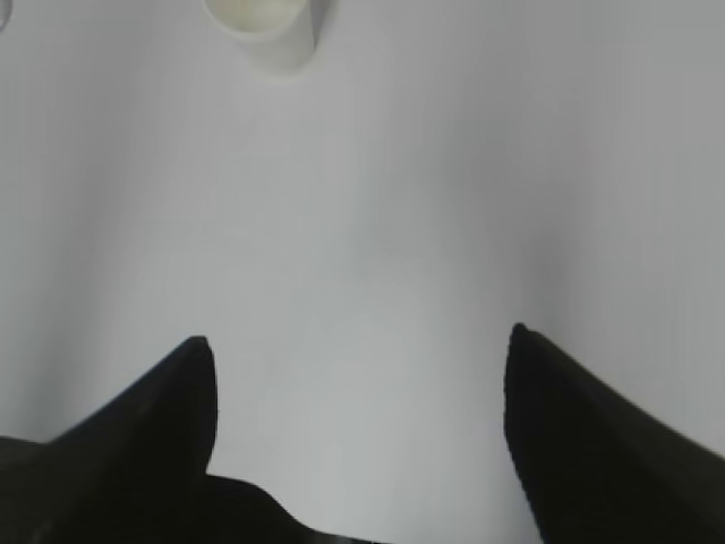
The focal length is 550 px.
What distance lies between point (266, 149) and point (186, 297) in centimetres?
13.0

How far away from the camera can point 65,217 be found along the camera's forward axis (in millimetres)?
439

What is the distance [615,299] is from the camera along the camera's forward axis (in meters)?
0.403

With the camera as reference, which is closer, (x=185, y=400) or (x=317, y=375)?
(x=185, y=400)

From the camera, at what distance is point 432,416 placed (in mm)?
400

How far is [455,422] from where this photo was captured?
39.8 centimetres

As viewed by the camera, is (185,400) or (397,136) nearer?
(185,400)

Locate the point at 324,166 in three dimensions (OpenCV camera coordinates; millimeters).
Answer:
(-32, -67, 433)

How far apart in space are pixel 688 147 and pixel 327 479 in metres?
0.358

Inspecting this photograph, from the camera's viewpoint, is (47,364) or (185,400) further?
(47,364)

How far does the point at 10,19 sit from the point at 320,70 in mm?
264

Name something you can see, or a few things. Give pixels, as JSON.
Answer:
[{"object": "cup", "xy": [263, 25]}]

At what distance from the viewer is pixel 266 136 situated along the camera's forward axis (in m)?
0.439

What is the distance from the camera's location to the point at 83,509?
0.066 metres

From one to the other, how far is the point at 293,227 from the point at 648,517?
0.372 metres

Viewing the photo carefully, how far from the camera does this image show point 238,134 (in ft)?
1.445

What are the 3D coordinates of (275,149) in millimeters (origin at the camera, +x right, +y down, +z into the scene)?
(-70, -80, 437)

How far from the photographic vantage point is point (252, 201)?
43.2 cm
